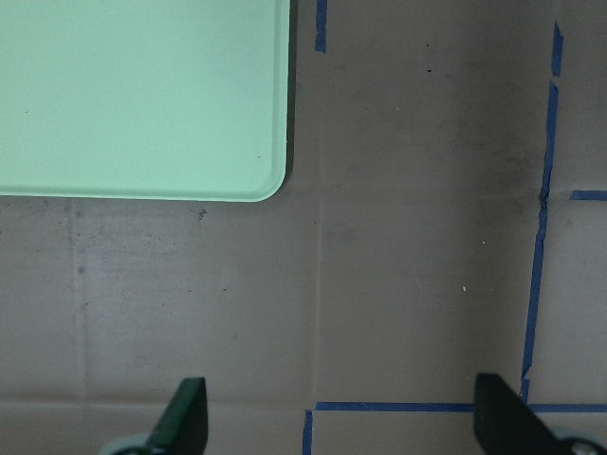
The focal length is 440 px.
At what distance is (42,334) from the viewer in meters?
0.459

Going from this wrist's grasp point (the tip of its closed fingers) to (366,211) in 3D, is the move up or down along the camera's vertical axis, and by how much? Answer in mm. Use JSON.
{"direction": "up", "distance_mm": 75}

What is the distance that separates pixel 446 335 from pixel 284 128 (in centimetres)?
27.7

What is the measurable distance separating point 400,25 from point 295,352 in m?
0.347

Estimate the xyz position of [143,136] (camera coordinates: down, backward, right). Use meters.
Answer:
(-0.090, -0.431, -0.158)

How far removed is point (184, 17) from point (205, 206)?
18.0 cm

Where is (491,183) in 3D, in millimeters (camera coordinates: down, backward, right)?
(-47, -449, 191)

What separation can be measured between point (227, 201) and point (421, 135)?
0.205m

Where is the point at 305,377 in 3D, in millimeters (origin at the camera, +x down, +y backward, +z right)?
(161, -475, 1)

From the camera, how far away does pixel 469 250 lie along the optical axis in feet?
1.505

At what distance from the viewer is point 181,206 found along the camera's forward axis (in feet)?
1.456

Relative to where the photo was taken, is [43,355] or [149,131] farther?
[43,355]

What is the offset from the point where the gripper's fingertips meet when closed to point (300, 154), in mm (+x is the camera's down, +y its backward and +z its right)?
(-133, -279, -17)

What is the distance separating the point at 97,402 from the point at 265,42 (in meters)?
0.413

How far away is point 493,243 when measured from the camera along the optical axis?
0.458m

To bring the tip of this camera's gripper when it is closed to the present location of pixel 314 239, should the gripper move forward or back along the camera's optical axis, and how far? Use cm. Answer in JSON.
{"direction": "forward", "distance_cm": 29.2}

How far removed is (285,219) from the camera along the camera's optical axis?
1.473ft

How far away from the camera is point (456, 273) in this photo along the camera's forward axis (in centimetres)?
46.2

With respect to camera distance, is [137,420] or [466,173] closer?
[466,173]

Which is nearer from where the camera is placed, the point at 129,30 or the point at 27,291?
the point at 129,30

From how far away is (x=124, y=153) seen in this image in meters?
0.433

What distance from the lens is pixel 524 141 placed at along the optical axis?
1.455ft

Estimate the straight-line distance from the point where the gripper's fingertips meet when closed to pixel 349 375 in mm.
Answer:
333

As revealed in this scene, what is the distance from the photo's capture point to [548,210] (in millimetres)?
455

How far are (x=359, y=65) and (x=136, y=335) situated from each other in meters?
0.357
